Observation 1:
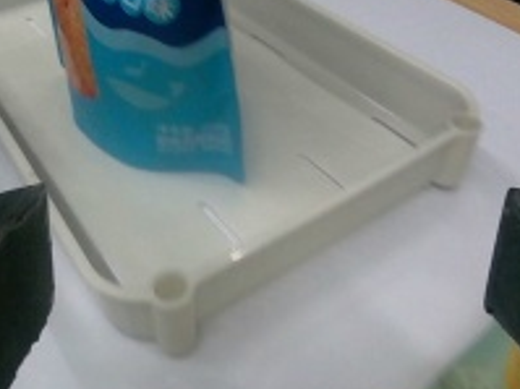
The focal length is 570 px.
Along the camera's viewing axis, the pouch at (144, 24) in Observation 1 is 22.4 cm out.
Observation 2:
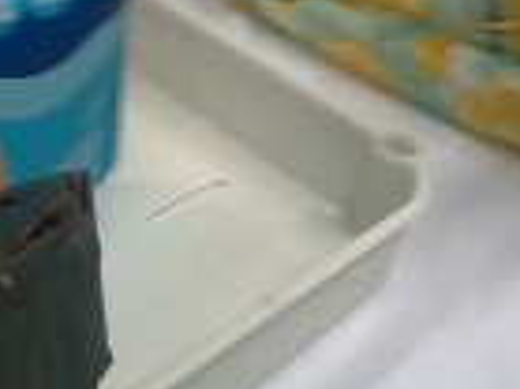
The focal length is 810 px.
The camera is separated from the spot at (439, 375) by 23.5 cm.
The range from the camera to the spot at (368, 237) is 22.3 cm.
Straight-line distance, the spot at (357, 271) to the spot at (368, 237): 1.3 cm.
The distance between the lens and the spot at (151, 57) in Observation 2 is 32.1 cm.
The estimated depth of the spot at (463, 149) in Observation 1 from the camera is 27.8 cm.
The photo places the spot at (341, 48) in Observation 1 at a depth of 34.7 cm.
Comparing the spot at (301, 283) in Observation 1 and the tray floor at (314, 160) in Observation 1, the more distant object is the tray floor at (314, 160) in Observation 1.
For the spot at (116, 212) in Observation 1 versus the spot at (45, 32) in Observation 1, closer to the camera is the spot at (116, 212) in Observation 1.
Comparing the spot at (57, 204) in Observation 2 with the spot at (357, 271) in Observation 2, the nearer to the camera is the spot at (57, 204) in Observation 2.
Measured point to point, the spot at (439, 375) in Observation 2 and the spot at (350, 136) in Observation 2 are 8.3 cm apart.
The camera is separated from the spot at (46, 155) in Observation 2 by 19.1 cm.
